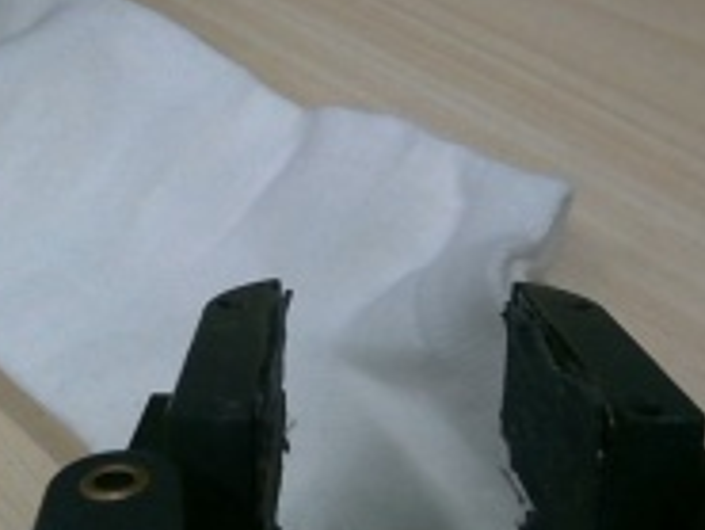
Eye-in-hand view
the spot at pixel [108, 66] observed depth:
18.7 cm
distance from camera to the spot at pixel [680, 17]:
19.4 cm
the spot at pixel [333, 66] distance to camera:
19.3 cm
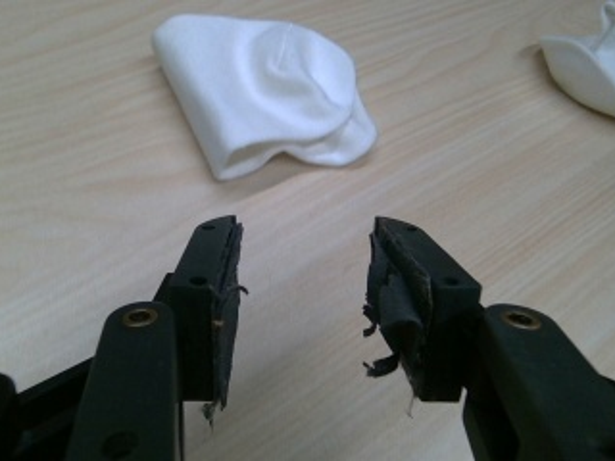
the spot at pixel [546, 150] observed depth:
22.4 cm
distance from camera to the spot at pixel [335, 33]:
24.5 cm
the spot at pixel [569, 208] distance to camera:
20.3 cm
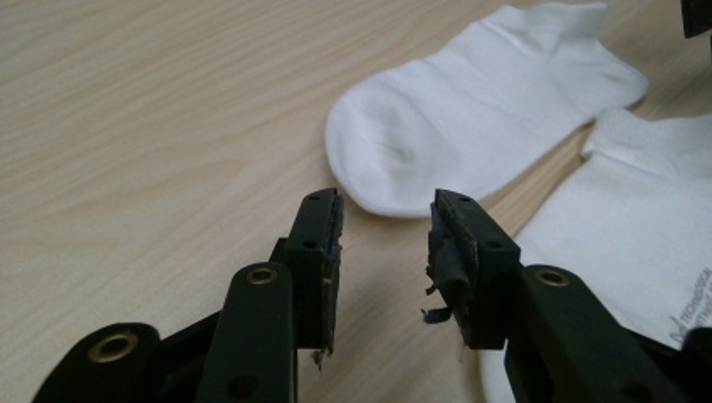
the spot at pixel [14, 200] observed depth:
13.7 cm
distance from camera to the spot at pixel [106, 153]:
15.2 cm
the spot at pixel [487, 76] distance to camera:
19.4 cm
